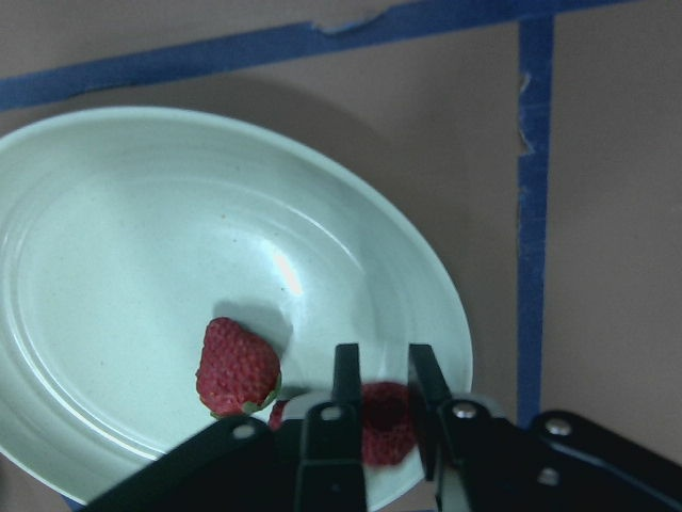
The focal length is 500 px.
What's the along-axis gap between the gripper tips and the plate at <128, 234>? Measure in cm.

~2.5 centimeters.

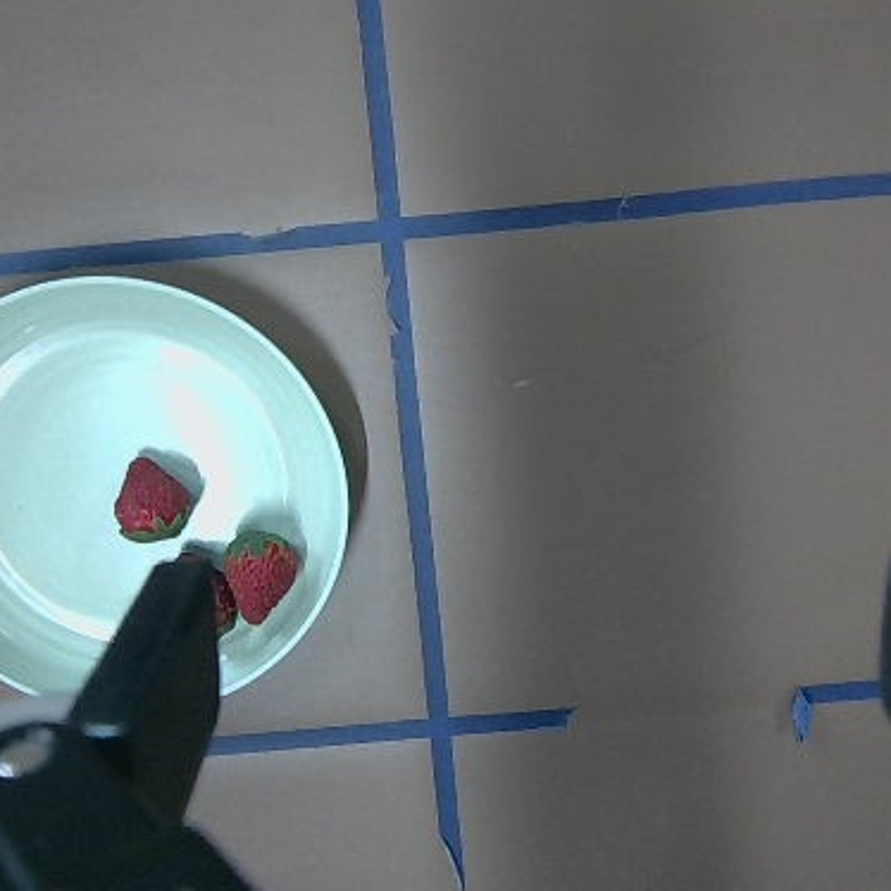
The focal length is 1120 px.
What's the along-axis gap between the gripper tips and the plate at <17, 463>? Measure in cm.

~31.3 centimeters.

